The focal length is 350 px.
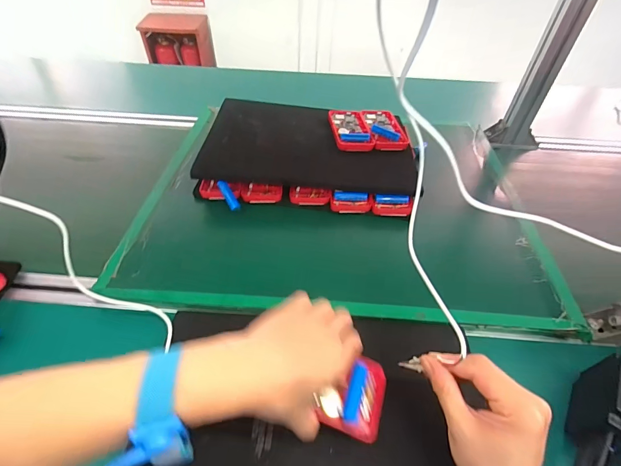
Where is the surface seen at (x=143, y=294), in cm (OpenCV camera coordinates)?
(-20.7, 7.7, 43.1)

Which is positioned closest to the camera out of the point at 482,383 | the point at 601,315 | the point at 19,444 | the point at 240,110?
the point at 19,444

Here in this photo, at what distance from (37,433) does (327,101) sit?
5.737 ft

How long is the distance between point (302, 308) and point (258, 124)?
16.86 inches

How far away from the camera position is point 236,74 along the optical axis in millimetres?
1673

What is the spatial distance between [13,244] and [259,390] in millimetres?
586

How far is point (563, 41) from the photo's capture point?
580mm

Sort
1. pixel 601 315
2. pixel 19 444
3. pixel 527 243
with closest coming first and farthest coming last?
pixel 19 444
pixel 601 315
pixel 527 243

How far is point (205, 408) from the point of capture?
21.2 centimetres

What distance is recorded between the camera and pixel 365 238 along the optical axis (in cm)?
51.5

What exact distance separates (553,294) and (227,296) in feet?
1.364

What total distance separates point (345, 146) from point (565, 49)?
0.410 meters

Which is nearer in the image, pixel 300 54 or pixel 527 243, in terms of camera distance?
pixel 527 243

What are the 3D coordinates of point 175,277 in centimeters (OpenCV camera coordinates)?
(-18.4, 6.0, 47.1)

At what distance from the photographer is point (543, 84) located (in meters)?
0.635

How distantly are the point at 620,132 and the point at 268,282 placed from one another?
98.5cm

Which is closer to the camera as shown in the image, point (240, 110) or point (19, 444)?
point (19, 444)

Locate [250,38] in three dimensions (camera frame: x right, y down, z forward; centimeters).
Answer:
(-30.7, -100.1, 177.6)

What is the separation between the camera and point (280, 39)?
1756 mm

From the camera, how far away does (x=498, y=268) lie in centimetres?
49.6

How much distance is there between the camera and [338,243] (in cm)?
51.7

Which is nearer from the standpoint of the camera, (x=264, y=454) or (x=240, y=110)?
(x=264, y=454)

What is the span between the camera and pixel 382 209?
20.57 inches
